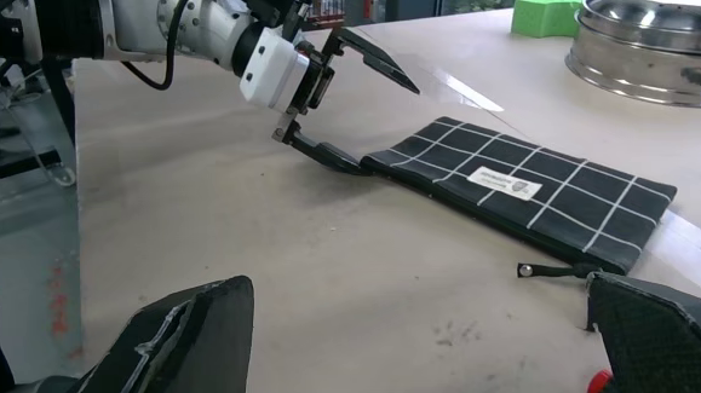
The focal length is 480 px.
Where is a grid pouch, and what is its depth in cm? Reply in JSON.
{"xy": [590, 214], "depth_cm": 31.6}
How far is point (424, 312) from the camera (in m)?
0.267
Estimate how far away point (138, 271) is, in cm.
29.6
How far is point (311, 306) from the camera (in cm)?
27.0
